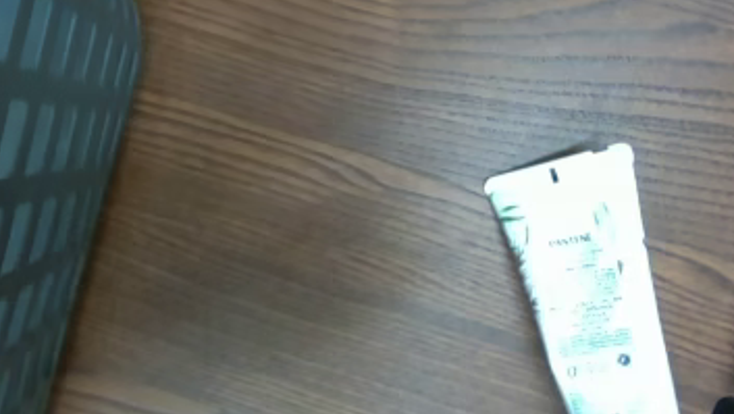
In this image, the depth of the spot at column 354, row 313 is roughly 380 mm.
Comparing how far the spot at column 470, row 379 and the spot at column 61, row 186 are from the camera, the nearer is the spot at column 61, row 186.
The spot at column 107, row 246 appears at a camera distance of 378 mm.
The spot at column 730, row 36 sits 368 mm from the camera.
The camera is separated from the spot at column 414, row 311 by 380 mm.
